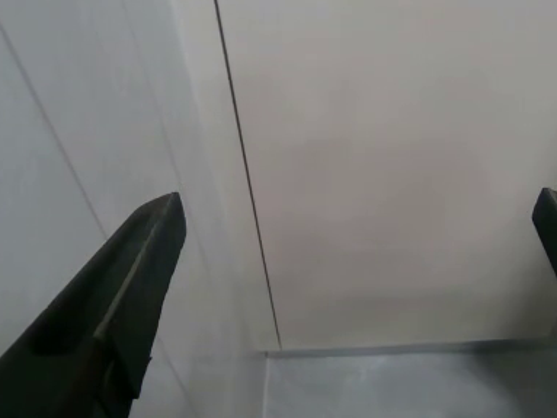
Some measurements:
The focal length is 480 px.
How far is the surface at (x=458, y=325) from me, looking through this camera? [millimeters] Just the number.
699
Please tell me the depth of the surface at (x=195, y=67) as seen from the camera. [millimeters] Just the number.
451
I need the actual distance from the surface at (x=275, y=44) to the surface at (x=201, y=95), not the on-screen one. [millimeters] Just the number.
90
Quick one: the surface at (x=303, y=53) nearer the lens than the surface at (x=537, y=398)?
yes
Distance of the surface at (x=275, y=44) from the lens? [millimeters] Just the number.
420
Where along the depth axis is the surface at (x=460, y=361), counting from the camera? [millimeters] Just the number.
761
